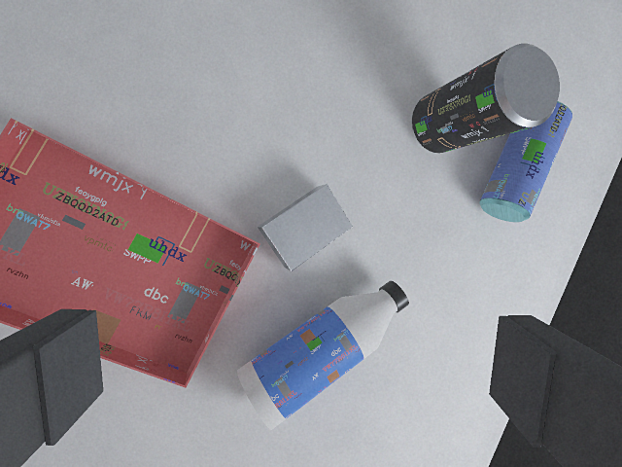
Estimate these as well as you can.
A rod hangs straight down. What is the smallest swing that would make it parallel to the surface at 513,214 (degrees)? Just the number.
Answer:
2
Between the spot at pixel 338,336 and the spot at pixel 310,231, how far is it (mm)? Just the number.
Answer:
97
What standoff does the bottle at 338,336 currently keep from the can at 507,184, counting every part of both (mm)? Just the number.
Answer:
145
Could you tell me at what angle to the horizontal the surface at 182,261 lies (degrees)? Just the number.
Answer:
0
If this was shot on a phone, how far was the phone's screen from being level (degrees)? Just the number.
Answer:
17
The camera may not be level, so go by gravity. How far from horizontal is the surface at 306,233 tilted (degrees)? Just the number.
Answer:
0
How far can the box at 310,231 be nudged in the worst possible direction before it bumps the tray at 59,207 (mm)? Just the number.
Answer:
9
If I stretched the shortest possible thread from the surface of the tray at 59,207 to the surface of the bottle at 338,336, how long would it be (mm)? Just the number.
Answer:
34
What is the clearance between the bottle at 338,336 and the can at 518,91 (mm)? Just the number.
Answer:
150
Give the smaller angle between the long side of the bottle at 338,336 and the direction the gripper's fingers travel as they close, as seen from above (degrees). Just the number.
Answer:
32
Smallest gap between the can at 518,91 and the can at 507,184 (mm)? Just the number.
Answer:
50
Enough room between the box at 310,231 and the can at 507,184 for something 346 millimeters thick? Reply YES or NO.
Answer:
NO
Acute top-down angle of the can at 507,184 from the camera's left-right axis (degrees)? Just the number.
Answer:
62
